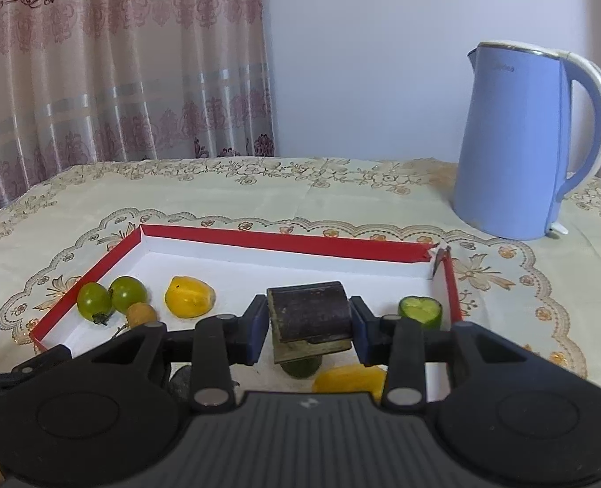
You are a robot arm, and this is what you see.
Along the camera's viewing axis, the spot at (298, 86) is 119.6 centimeters out.
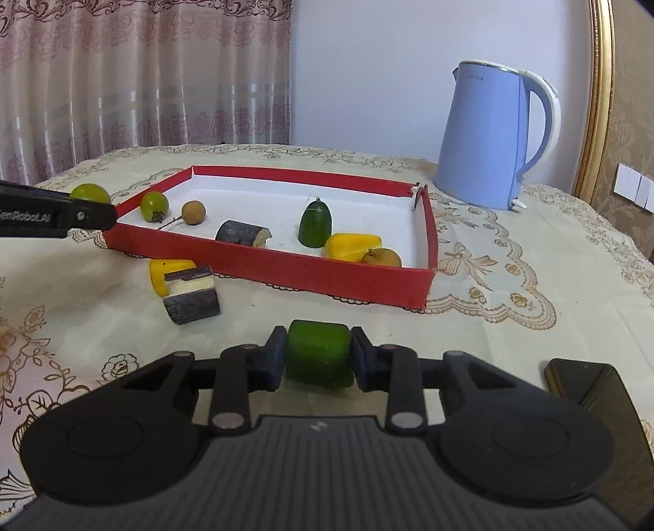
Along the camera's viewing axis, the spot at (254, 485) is 3.9 centimeters out.
